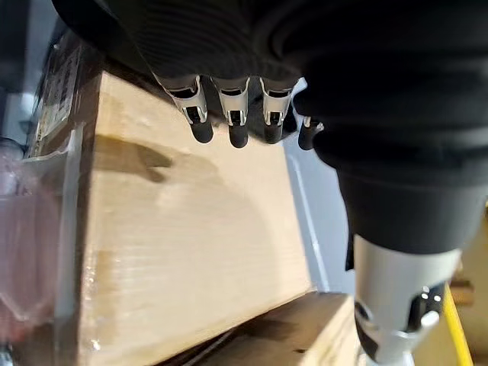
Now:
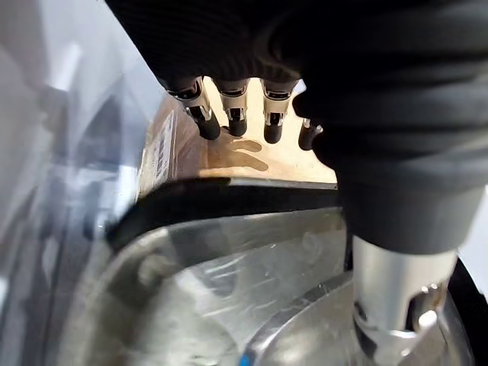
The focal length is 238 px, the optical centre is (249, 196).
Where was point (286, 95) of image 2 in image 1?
on the gripper
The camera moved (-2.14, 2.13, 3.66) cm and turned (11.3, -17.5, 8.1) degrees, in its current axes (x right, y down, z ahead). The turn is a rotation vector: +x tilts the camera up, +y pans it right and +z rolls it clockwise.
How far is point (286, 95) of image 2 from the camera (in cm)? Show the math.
Same point in image 1: it moves with the camera, so can't triangulate
Depth ≈ 13.5 cm
